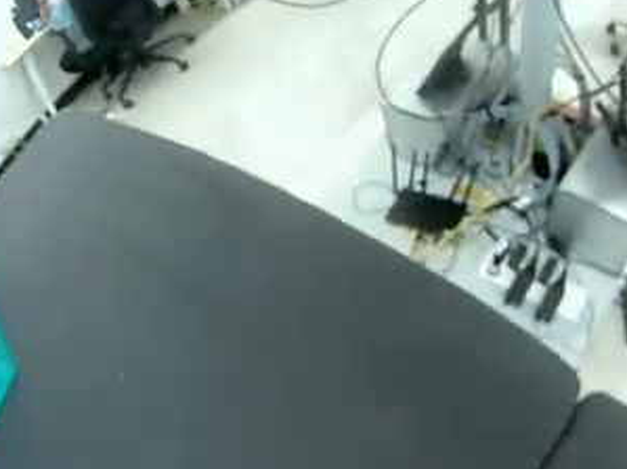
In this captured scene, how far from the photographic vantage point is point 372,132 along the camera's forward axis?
1667 mm

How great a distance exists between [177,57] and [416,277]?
2.78 metres

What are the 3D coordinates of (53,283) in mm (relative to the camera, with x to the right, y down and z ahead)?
(-389, 47, 579)

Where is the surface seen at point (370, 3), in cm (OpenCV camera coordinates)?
(27.4, -140.9, 238.3)

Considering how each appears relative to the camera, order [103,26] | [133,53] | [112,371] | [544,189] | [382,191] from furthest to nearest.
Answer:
1. [133,53]
2. [103,26]
3. [382,191]
4. [544,189]
5. [112,371]

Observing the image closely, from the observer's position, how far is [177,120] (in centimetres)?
217.6

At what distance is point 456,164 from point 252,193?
846mm

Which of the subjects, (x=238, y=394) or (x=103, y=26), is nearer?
(x=238, y=394)

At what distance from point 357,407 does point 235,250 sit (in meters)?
0.22

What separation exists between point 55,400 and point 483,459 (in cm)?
49.0

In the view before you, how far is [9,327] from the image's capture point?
1.887ft

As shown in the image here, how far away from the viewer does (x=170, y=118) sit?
2209 mm

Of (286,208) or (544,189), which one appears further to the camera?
(544,189)

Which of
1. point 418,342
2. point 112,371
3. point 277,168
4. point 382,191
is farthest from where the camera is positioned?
point 277,168

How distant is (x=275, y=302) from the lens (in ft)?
1.39

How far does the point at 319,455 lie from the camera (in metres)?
0.33

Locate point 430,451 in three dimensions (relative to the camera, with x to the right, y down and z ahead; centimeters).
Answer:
(9.0, 16.6, 30.3)

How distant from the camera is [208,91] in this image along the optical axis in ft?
7.37

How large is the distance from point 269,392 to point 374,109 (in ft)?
5.08

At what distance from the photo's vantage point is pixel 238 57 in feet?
7.80

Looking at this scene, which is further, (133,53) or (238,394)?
(133,53)

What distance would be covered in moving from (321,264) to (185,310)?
6.11 inches

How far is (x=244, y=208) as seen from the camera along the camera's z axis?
51.2cm
